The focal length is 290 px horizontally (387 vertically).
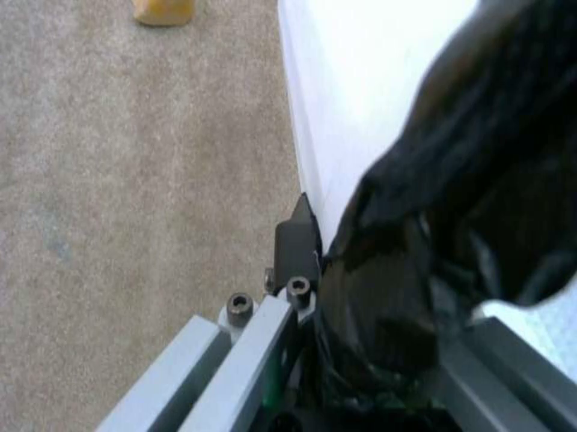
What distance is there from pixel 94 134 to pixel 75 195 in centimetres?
6.9

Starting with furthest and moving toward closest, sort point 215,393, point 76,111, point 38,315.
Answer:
point 76,111 → point 38,315 → point 215,393

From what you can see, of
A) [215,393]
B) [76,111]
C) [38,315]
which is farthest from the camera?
[76,111]

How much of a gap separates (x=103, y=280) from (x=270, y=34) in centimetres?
42.2

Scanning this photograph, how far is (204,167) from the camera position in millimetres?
435

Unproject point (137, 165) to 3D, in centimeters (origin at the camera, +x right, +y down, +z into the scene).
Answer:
(-20.6, -5.2, 40.1)

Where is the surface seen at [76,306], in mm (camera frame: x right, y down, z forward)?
(-242, 79, 333)

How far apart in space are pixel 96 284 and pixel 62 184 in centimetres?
10.7

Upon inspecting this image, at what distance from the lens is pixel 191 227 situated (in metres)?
0.404

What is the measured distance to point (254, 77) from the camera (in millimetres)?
512

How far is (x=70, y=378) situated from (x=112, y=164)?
0.199 m

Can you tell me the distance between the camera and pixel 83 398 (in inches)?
12.28

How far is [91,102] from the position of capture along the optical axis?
404 mm

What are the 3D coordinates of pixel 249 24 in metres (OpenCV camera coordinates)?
(-0.070, -0.267, 0.542)

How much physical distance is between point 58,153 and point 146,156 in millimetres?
103

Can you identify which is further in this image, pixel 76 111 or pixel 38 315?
pixel 76 111

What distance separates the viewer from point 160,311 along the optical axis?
36.2cm

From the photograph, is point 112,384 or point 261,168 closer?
point 112,384

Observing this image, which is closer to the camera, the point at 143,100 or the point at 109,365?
the point at 109,365

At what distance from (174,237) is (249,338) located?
1.132ft

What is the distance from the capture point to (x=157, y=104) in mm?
436

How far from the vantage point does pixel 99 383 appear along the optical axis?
0.321 m

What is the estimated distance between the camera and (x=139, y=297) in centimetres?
35.7
